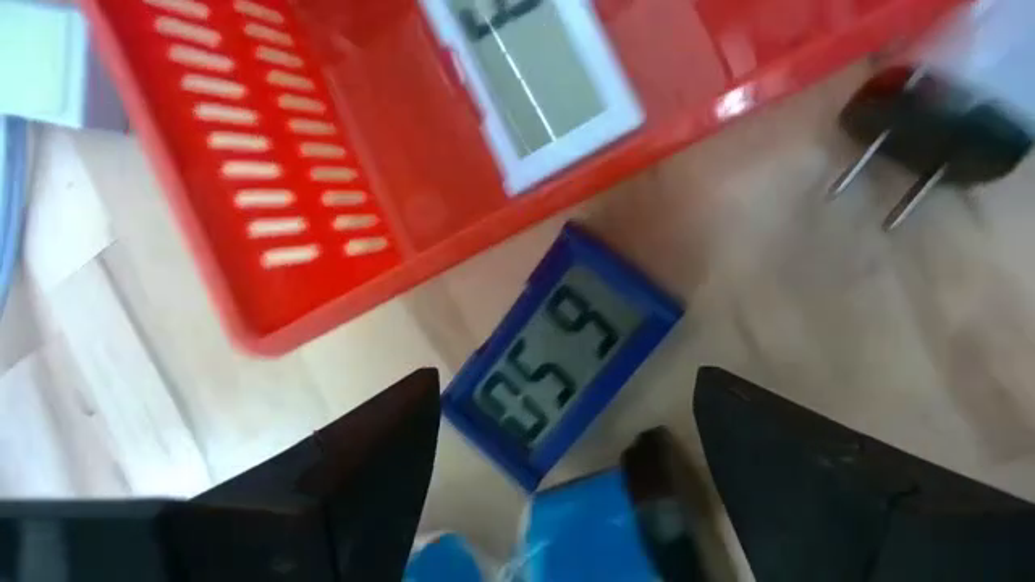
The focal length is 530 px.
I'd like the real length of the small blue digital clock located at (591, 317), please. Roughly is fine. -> 6 cm
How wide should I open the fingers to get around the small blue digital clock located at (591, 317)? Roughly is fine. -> 3 cm
